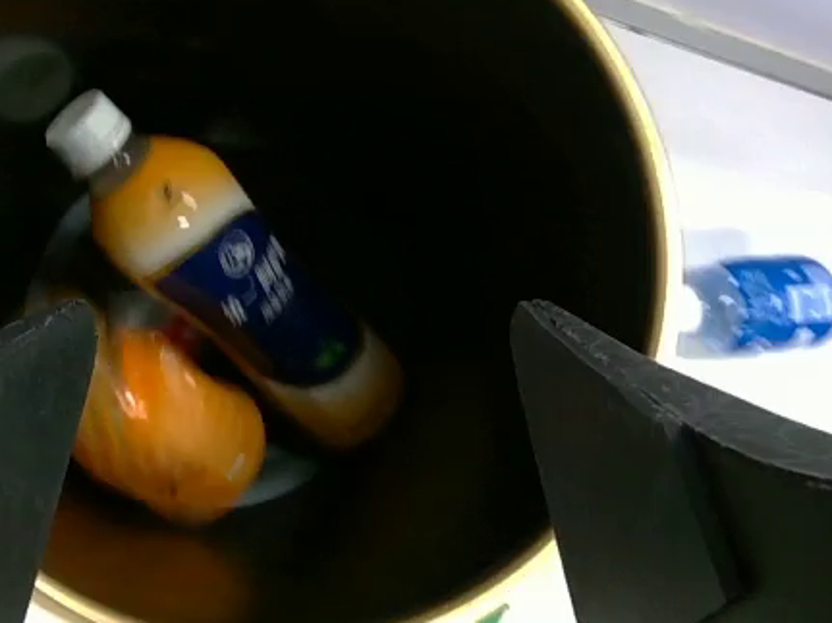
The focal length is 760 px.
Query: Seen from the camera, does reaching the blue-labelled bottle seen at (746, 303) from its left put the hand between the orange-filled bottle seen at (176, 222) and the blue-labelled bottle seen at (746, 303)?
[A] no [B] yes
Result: B
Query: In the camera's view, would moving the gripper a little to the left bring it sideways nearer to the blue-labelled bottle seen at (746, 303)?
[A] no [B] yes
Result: A
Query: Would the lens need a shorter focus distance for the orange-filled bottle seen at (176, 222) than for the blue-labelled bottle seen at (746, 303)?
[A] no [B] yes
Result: B
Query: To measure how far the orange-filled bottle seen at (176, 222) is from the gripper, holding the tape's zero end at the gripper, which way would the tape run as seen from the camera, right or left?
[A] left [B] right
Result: A
